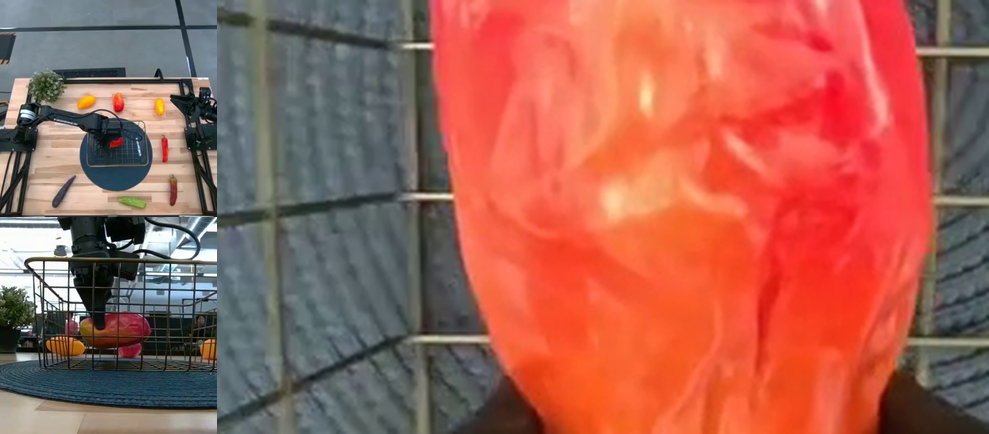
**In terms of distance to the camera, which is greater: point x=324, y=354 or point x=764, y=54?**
point x=324, y=354

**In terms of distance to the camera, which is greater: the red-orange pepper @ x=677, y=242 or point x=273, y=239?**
point x=273, y=239

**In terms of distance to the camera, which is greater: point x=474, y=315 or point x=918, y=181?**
point x=474, y=315

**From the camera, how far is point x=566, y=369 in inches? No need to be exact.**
4 in

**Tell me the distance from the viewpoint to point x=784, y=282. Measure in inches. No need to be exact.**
3 in

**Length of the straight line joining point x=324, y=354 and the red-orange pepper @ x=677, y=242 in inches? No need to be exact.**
4 in

